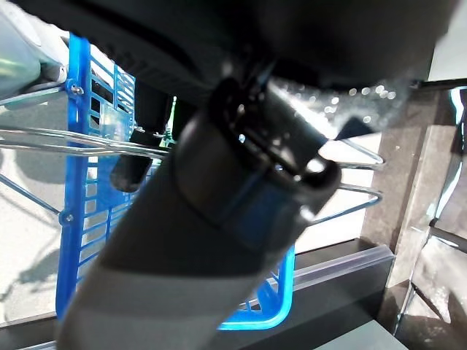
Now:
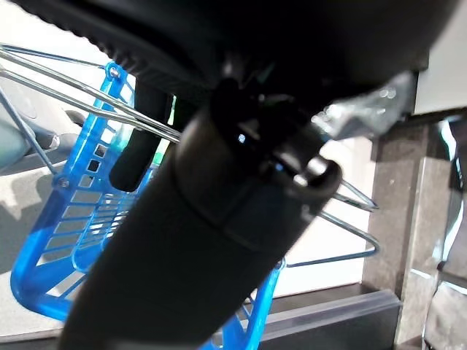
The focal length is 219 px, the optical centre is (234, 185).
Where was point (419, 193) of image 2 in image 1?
[422, 160]
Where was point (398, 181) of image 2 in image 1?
[403, 147]
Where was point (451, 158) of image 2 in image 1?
[457, 122]
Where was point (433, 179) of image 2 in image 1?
[437, 146]
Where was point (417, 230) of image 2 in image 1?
[415, 194]
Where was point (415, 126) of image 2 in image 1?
[427, 92]
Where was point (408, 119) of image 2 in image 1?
[421, 85]
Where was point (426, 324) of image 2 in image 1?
[414, 270]
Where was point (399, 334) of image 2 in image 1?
[390, 280]
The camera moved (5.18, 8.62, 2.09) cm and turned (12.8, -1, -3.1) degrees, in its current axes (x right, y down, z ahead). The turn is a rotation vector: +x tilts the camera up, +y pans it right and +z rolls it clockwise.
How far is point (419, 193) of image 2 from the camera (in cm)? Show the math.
Same point in image 1: (422, 160)
Lens distortion: small
Corrected for the turn = (422, 160) rotated by (-12.8, 1, 3.1) degrees = (429, 220)
Parallax in y = 220 - 193 = 27 px
Pixels from centre = 220 - 185 = 35 px
Depth = (focal length * move down - pixels from centre * move ahead) / parallax = (219 * 8.62 - 35 * 2.09) / 27 = (1887.78 - 73.15) / 27 = 1814.63 / 27 = 67.2 cm
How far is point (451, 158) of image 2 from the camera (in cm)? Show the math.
Same point in image 1: (457, 122)
Lens distortion: small
Corrected for the turn = (457, 122) rotated by (-12.8, 1, 3.1) degrees = (459, 184)
Parallax in y = 184 - 158 = 26 px
Pixels from centre = 184 - 185 = -1 px
Depth = (focal length * move down - pixels from centre * move ahead) / parallax = (219 * 8.62 - (-1) * 2.09) / 26 = (1887.78 - (-2.09)) / 26 = 1889.87 / 26 = 72.7 cm
